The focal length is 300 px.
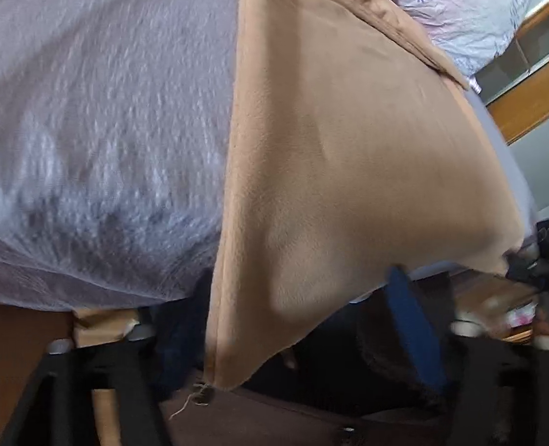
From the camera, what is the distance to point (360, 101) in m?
0.158

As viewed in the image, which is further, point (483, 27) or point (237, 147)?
point (483, 27)

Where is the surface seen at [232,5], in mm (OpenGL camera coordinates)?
(-29, 130, -148)

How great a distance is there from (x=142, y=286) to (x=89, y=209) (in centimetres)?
3.0

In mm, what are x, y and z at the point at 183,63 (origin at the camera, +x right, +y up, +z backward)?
(-39, 64, -108)

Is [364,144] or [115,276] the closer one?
[115,276]

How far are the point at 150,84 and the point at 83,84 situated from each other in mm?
26

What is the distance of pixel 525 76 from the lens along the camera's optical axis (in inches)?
45.22

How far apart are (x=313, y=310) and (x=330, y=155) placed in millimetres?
62

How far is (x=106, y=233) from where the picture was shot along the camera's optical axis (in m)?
0.077

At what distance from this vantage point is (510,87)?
4.133ft

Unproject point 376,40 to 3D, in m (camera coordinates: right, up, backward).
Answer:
(0.094, 0.173, -0.238)

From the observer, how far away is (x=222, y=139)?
0.104m

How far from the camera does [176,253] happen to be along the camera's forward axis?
90mm

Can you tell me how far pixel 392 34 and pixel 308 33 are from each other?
0.186 m

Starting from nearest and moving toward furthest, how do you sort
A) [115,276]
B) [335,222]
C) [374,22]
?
[115,276], [335,222], [374,22]

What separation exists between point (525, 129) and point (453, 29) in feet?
4.542

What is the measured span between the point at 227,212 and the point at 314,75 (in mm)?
97

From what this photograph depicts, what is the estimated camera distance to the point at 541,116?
3.821 feet

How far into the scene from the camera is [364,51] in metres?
0.203

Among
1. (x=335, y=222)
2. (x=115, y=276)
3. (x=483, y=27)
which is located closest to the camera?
(x=115, y=276)

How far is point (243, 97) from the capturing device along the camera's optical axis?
105mm

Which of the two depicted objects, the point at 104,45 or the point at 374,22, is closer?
the point at 104,45
